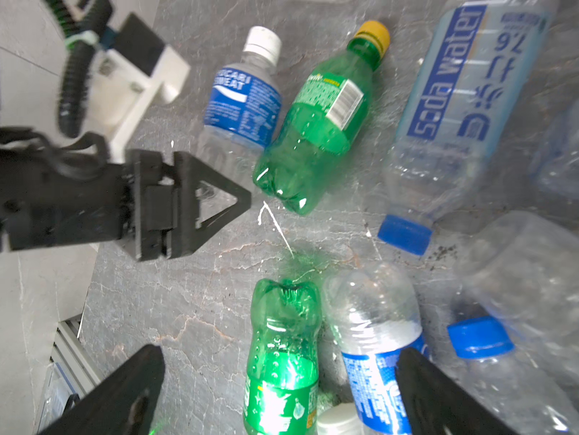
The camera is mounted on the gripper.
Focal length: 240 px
What's the along-axis gap between the gripper tips and the green bottle at (282, 331)?
A. 1.5 inches
B. 2.8 inches
B
